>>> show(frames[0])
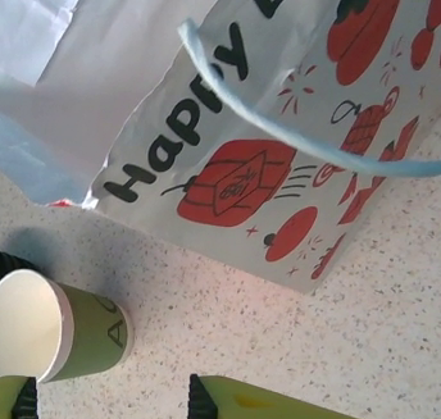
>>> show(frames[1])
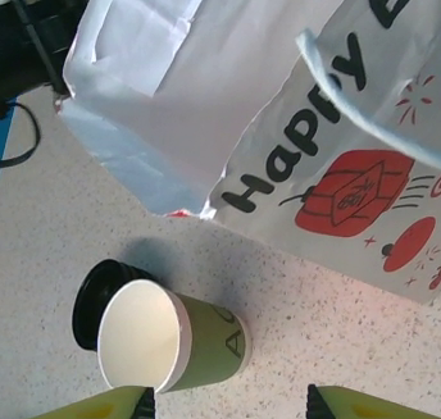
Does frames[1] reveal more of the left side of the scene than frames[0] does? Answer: Yes.
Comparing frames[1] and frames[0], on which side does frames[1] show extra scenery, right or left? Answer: Left.
